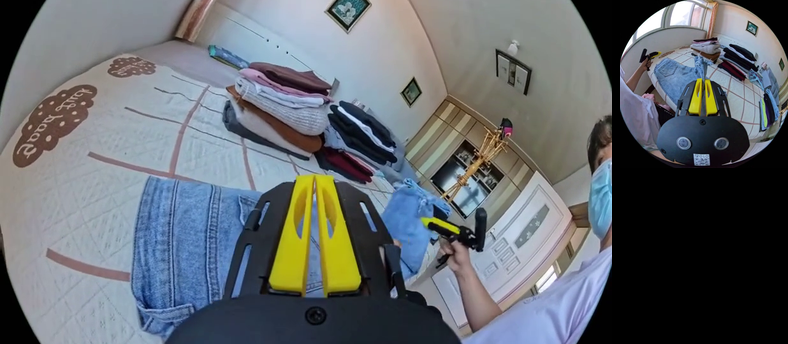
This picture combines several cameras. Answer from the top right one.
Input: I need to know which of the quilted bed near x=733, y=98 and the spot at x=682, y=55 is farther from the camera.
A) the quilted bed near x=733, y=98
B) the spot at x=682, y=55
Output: B
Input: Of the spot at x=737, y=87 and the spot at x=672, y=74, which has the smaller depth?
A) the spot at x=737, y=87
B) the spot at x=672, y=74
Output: B
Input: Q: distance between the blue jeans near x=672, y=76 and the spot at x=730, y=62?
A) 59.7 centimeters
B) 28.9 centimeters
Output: A
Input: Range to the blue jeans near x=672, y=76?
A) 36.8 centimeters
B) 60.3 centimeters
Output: A
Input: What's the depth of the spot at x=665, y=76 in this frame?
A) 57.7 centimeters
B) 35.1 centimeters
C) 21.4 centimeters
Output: B
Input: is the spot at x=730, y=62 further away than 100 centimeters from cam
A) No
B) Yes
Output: A
